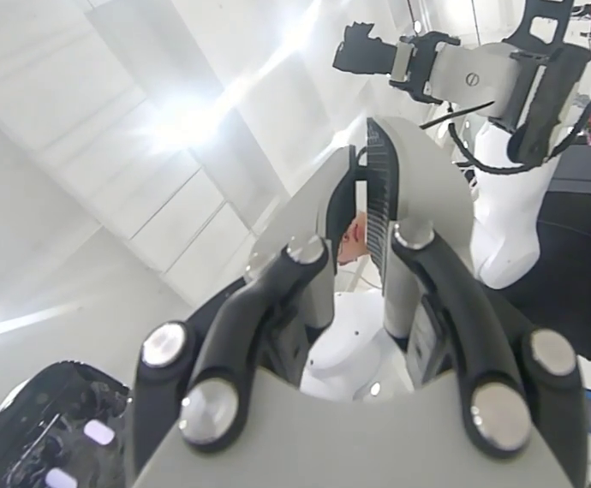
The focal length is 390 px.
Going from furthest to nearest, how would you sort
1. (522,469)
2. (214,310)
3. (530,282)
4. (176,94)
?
(176,94) → (530,282) → (214,310) → (522,469)

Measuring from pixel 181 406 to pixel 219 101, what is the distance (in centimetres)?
404.8

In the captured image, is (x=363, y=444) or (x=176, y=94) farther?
(x=176, y=94)

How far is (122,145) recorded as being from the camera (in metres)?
3.160

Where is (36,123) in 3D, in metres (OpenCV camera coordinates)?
(-1.736, -0.859, 2.788)

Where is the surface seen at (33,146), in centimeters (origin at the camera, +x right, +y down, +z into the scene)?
(-175.2, -70.9, 283.7)

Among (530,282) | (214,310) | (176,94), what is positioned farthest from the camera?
(176,94)

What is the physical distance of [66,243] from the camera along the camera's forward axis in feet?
11.137

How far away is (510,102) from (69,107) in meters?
3.299

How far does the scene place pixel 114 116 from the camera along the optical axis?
3.056 metres

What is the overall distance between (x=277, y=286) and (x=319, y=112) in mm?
4875

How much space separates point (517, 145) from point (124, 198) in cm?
344.4

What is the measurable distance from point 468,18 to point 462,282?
682.0 centimetres

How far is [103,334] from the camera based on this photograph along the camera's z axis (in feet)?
12.883

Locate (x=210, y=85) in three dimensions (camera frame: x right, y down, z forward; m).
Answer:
(-0.847, -1.592, 3.702)

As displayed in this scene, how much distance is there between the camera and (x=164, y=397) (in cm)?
7.8

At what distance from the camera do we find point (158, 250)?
3.634m

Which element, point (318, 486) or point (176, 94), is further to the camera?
point (176, 94)

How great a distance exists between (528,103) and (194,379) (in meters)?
0.239

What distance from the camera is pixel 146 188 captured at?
133.52 inches

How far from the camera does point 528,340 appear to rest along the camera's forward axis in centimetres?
7.2

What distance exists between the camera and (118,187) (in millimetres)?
3260
